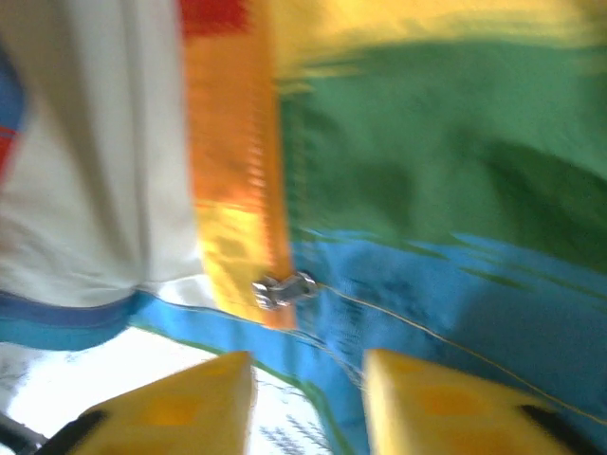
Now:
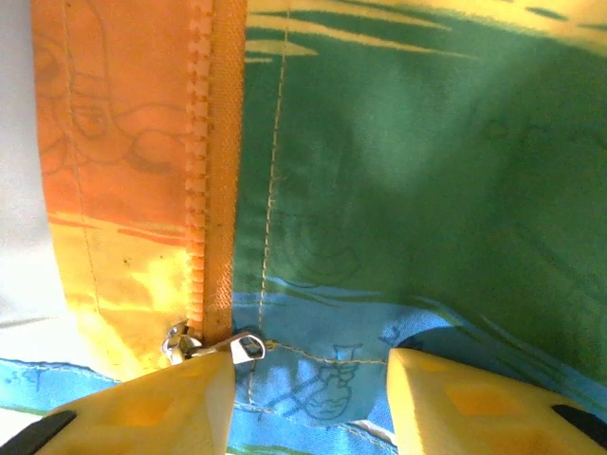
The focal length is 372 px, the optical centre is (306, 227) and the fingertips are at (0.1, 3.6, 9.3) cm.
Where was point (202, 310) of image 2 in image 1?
[274, 257]
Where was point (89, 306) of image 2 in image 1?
[215, 260]
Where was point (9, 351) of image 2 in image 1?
[177, 298]
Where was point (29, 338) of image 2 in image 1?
[187, 288]
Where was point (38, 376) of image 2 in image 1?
[192, 316]
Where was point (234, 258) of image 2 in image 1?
[285, 217]
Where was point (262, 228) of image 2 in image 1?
[297, 196]
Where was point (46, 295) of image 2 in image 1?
[194, 256]
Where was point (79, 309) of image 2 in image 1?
[210, 262]
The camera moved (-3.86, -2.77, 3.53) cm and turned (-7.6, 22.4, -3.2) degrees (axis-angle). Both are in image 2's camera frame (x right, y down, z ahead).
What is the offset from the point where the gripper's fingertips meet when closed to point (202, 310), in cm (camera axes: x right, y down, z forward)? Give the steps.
Match in image 1: (274, 257)
Lens distortion: small
With the camera's turn undone = (274, 257) rotated by (7.6, -22.4, 3.2) degrees = (113, 201)
Parallax in y = 201 − 310 = -109 px
Pixels from centre = 201 − 227 = -26 px
Depth = (focal length × move down − pixels from centre × move ahead) ÷ parallax = (372 × (-2.77) − (-26) × 3.53) ÷ (-109) = (-1030.44 − (-91.78)) ÷ (-109) = -938.66 ÷ (-109) = 8.6 cm
Right of the camera = (x − centre x) × depth ÷ focal length = (202 − 306) × 8.6 ÷ 372 = -2.4 cm
Down from the camera = (y − centre y) × depth ÷ focal length = (310 − 227) × 8.6 ÷ 372 = 1.9 cm
Offset = (right, down, depth) − fingertips = (-2.4, 1.9, 8.6) − (0.1, 3.6, 9.3) = (-2.5, -1.7, -0.7) cm
Between the fingers? no
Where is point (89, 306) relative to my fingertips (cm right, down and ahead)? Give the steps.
Match in image 1: (215, 260)
Lens distortion: small
With the camera's turn undone = (215, 260) rotated by (7.6, -22.4, 3.2) degrees = (34, 201)
Parallax in y = 201 − 306 = -105 px
Pixels from centre = 201 − 227 = -26 px
Depth = (focal length × move down − pixels from centre × move ahead) ÷ parallax = (372 × (-2.77) − (-26) × 3.53) ÷ (-105) = (-1030.44 − (-91.78)) ÷ (-105) = -938.66 ÷ (-105) = 8.9 cm
Right of the camera = (x − centre x) × depth ÷ focal length = (89 − 306) × 8.9 ÷ 372 = -5.2 cm
Down from the camera = (y − centre y) × depth ÷ focal length = (306 − 227) × 8.9 ÷ 372 = 1.9 cm
Offset = (right, down, depth) − fingertips = (-5.2, 1.9, 8.9) − (0.1, 3.6, 9.3) = (-5.3, -1.7, -0.4) cm
Between the fingers? no
